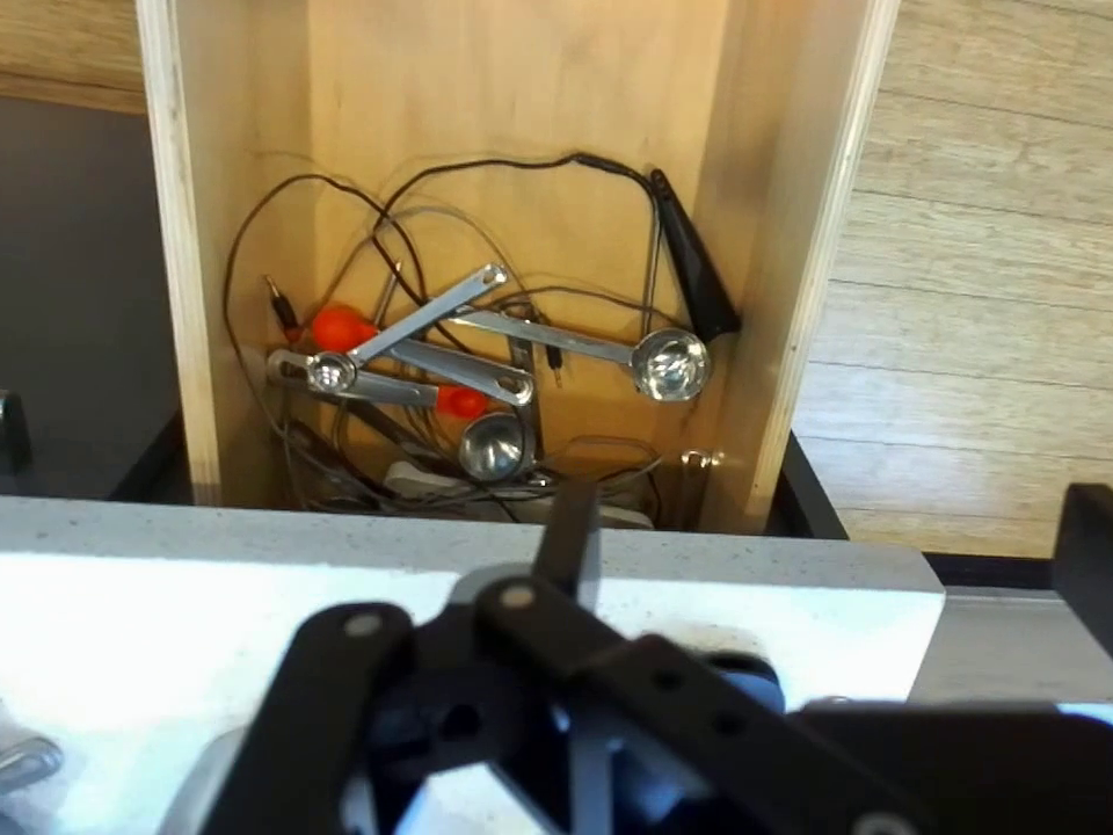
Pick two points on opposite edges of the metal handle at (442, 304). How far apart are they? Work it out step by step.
Physical span ≈ 9.0 cm
Opposite edges: (350, 357), (504, 269)
Apparent span = √((504 - 350)² + (357 - 269)²) = 177 px
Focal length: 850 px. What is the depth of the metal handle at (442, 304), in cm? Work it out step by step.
Depth = focal length × physical span / apparent span = 850 × 9.0 / 177 = 43.2 cm
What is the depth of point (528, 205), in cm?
42.2
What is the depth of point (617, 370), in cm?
47.0
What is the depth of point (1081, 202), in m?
1.284
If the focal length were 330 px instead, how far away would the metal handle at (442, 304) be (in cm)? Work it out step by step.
Depth = focal length × physical span / apparent span = 330 × 9.0 / 177 = 16.8 cm
